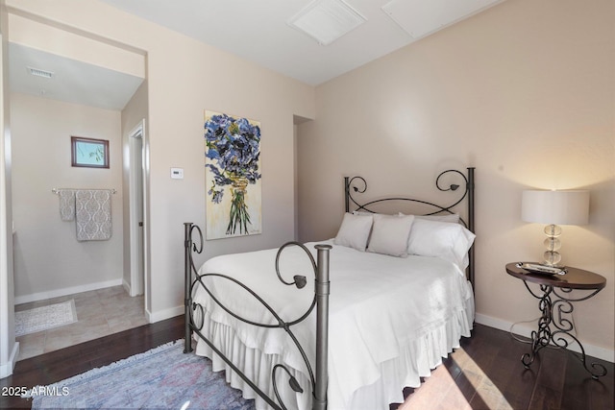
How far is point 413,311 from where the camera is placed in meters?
1.65

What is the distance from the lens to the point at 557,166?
198 centimetres

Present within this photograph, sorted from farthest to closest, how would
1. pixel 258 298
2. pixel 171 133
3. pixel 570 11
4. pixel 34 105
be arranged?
pixel 34 105 → pixel 171 133 → pixel 570 11 → pixel 258 298

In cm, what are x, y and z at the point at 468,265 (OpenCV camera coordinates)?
(147, 55, 252)

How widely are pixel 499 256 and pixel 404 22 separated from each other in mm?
2281

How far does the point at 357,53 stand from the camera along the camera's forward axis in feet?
10.3

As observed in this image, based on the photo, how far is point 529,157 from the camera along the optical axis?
216 centimetres

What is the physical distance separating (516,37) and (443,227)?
1611 millimetres

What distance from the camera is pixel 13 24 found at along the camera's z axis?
213 cm

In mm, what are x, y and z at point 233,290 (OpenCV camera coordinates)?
(-461, 536, 1727)

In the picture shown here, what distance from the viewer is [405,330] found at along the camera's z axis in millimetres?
1571

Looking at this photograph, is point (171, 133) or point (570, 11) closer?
point (570, 11)

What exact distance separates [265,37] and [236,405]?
313 centimetres

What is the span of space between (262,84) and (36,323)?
3409mm

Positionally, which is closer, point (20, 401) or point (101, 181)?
point (20, 401)

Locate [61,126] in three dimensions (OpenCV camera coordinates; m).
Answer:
(-3.02, -0.97, 3.38)

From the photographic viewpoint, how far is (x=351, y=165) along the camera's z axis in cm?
361

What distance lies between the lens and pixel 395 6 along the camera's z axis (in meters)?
2.35

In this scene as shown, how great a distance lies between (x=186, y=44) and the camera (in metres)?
2.81

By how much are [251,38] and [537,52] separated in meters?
2.51

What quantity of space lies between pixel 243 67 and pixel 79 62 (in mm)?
1561

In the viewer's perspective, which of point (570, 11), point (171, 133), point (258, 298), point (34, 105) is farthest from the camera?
point (34, 105)

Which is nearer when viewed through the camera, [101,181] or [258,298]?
[258,298]
